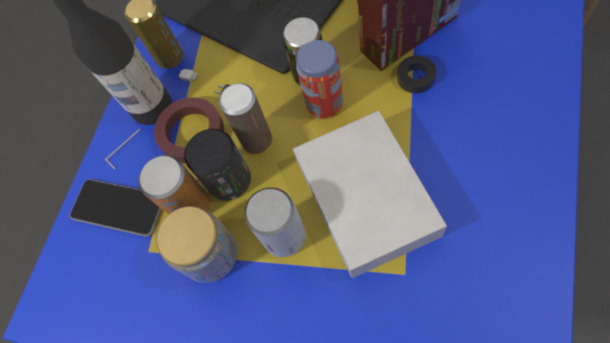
nearer the camera, the phone seen at (116,208) or the can seen at (218,164): the can
nearer the camera, point (335,39) or point (370,267): point (370,267)
nearer the camera, point (399,118) or point (377,200): point (377,200)
nearer the camera, point (514,186) or point (272,42): point (514,186)
sensor-to-point (224,139) distance: 69 centimeters
the can seen at (218,164) to the phone seen at (116,208) dist: 22 centimeters
Euclidean point (399,118)–point (224,139): 29 centimeters
